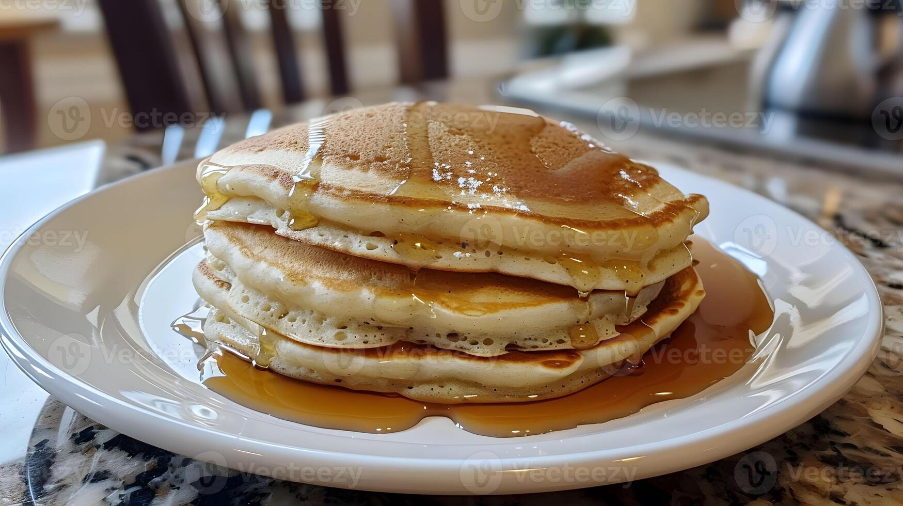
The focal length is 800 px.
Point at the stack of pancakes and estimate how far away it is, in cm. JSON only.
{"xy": [443, 254], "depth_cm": 21.0}
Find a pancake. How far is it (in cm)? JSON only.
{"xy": [458, 196], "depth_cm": 21.4}
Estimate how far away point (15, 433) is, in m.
0.198
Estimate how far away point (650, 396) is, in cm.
21.1
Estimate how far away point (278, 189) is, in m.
0.220
